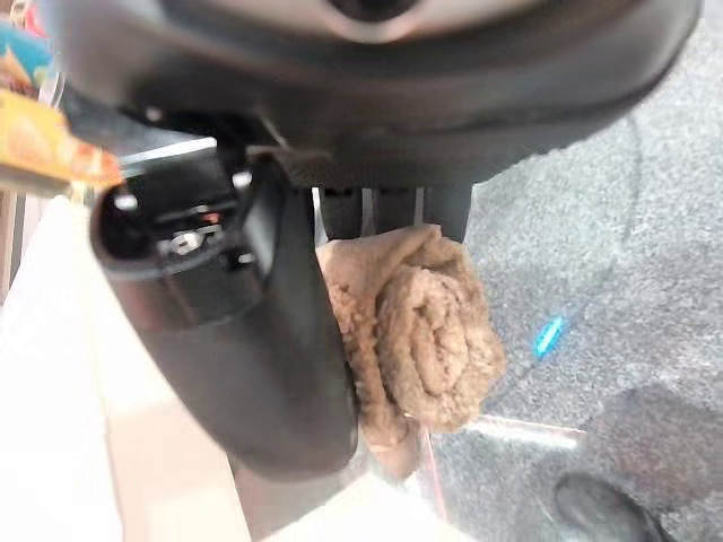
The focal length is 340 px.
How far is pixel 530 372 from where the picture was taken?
443 millimetres

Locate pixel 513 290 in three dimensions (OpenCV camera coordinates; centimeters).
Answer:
(21.1, 1.3, 47.0)

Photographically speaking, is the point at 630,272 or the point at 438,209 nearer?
the point at 438,209

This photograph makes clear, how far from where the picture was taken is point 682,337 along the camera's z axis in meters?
0.376

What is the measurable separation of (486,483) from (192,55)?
1.742ft

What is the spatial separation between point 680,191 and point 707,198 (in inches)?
1.03

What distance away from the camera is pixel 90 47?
0.042 m

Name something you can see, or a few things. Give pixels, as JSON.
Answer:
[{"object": "cloth", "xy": [425, 329]}]

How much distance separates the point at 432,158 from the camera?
0.208ft

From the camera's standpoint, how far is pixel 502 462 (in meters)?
0.440

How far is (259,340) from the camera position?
0.212ft

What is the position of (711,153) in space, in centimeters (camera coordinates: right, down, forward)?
(39.8, -14.5, 38.2)

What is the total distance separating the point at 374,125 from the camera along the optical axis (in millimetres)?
54

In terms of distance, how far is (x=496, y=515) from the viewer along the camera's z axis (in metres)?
0.434

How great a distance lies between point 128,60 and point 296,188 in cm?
3.2

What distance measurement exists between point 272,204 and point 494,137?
0.131ft

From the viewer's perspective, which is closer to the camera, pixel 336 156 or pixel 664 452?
pixel 336 156

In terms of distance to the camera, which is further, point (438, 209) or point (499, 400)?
point (499, 400)
